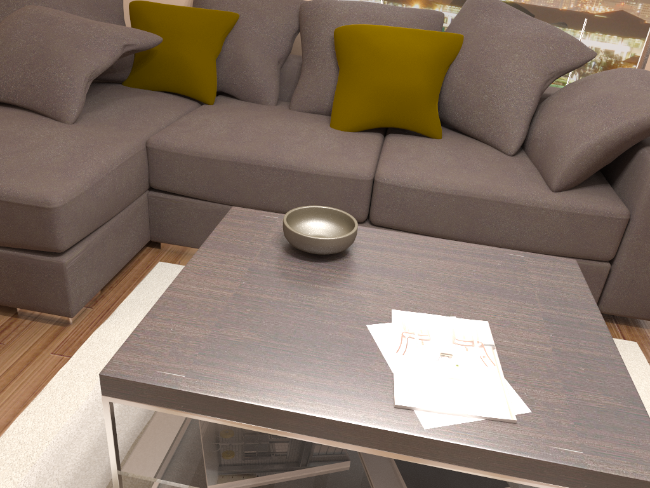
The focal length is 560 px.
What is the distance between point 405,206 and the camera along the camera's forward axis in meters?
2.34

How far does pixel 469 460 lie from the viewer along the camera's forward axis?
106 cm

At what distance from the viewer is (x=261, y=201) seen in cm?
244

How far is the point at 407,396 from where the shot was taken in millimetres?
1136

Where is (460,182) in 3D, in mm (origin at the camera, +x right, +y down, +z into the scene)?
(552, -252, 2292)

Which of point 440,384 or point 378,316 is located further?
point 378,316

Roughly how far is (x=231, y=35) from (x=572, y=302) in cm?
232

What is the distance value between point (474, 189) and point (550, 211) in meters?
0.31

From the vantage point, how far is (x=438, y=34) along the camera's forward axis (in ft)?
9.08

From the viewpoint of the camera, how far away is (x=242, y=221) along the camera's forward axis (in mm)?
1778

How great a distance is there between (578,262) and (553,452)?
4.79ft

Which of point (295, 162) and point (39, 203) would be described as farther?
point (295, 162)

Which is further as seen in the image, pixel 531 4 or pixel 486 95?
pixel 531 4

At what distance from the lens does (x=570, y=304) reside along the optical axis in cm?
151

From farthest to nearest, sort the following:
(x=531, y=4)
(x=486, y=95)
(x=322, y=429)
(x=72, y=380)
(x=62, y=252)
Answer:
(x=531, y=4), (x=486, y=95), (x=62, y=252), (x=72, y=380), (x=322, y=429)

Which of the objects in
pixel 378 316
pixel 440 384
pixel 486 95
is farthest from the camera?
pixel 486 95

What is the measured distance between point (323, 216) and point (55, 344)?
3.61 ft

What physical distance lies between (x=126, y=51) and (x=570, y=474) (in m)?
2.47

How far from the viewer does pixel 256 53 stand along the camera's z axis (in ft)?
9.94

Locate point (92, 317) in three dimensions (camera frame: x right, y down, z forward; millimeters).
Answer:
(-903, 285, 2185)

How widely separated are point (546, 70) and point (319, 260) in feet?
5.27

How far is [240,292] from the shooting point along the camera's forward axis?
56.1 inches

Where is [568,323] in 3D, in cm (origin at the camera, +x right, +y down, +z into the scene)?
(62, 20, 143)
